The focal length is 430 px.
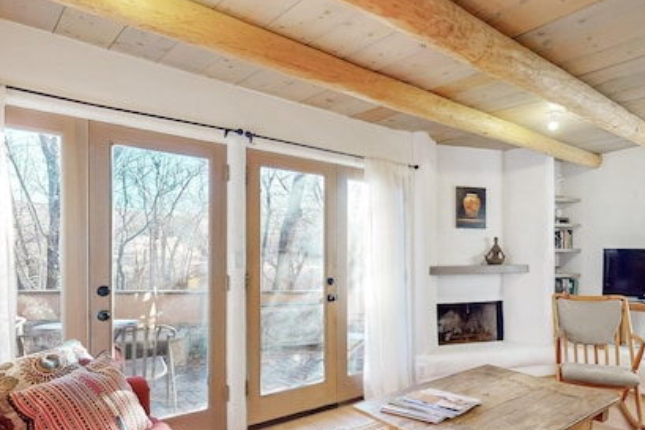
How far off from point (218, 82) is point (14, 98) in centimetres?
110

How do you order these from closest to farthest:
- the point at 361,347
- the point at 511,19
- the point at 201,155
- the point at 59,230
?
1. the point at 511,19
2. the point at 59,230
3. the point at 201,155
4. the point at 361,347

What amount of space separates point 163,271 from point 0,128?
3.47 feet

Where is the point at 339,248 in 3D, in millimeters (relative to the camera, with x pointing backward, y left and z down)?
(-3531, -158, 285)

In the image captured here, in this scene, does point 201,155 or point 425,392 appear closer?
point 425,392

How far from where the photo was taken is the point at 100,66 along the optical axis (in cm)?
262

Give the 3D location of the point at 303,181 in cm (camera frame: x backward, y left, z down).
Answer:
(-340, 13, -24)

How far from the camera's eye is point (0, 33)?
93.3 inches

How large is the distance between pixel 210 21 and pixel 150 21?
0.26 metres

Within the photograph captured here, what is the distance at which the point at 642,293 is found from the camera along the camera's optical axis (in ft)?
12.4

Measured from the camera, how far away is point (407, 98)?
279 centimetres

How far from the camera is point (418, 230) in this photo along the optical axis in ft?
12.8

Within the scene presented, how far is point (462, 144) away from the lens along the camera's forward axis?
14.1 feet

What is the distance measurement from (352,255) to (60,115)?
2173mm

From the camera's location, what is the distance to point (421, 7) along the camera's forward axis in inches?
70.6

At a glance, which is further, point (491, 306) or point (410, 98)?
point (491, 306)

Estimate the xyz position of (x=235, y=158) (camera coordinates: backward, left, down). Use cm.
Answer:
(-303, 57, -37)

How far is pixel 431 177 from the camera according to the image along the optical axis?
405 centimetres

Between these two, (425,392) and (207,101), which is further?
(207,101)

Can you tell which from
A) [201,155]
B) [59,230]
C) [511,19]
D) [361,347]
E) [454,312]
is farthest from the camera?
[454,312]

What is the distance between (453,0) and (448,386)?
78.0 inches

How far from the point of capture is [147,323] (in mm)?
2696

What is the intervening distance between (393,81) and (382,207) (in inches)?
46.9
